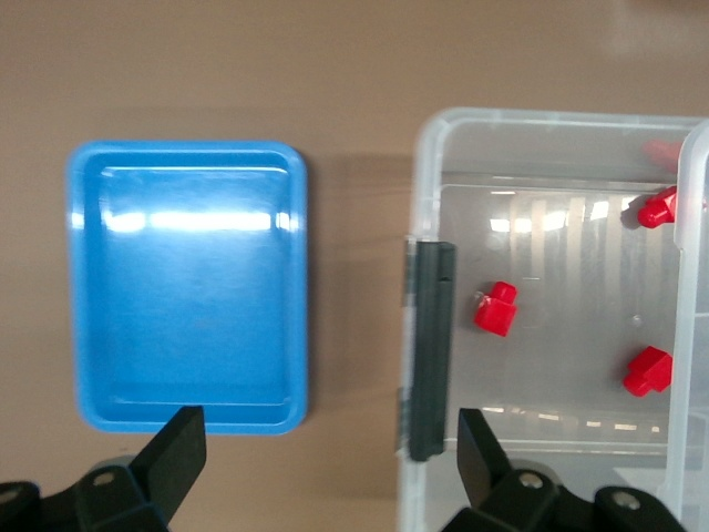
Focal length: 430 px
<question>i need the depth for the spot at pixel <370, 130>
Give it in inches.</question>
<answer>~19.4 in</answer>
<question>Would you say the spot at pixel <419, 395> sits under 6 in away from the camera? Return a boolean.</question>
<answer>false</answer>
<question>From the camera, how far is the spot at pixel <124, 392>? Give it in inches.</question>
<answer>~20.3 in</answer>
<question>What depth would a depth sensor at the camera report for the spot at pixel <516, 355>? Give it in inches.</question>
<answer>~20.2 in</answer>
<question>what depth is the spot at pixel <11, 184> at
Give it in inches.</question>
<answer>~19.6 in</answer>
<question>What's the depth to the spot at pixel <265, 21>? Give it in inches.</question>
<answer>~19.0 in</answer>
